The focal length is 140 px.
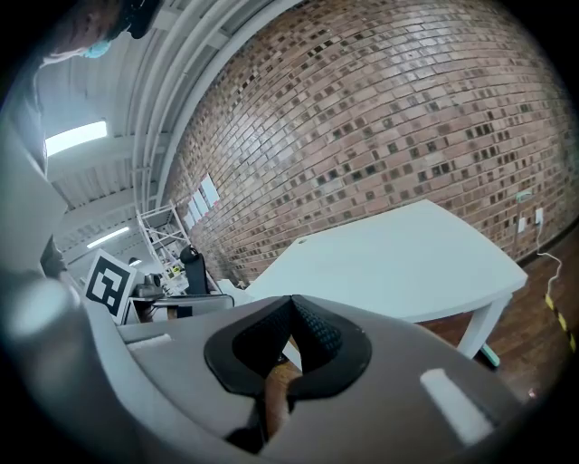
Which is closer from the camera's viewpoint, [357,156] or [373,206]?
[357,156]

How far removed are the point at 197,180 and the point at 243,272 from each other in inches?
45.92

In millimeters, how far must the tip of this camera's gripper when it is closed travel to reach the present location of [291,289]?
346

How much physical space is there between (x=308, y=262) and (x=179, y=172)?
6.817 feet

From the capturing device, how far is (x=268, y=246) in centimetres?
112.8

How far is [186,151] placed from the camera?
49.59 inches

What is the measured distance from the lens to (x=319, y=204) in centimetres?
79.3

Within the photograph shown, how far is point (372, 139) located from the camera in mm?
538

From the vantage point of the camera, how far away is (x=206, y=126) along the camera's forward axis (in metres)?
0.987

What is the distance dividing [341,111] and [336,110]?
24mm

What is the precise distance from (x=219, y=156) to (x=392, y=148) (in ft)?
4.118

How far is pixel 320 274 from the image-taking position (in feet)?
1.413

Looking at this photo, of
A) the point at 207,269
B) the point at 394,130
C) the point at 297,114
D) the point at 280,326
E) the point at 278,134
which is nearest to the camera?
the point at 280,326

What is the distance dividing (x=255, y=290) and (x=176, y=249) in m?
2.907

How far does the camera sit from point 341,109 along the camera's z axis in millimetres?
541

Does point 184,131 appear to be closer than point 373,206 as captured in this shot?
No

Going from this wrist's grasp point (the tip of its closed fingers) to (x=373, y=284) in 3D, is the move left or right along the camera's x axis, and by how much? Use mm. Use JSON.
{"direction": "right", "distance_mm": 198}

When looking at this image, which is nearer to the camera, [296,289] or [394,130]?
[296,289]

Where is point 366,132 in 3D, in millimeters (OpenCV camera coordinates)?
(369, -471, 537)

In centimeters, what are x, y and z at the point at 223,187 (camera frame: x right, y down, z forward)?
(-62.2, -38.1, 113.9)

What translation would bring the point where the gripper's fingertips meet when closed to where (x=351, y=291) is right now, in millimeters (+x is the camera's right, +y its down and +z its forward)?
(151, 97, 190)

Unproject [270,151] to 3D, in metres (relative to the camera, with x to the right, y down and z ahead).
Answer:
(-0.133, -0.499, 0.810)

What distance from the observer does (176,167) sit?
4.908 ft

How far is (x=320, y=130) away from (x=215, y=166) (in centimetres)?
96.8

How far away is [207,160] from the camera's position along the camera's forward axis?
3.687 feet

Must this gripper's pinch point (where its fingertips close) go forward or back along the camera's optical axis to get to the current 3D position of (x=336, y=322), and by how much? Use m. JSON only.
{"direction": "back", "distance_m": 0.041}

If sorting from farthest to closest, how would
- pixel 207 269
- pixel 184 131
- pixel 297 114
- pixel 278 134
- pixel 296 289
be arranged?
pixel 207 269 > pixel 184 131 > pixel 278 134 > pixel 297 114 > pixel 296 289
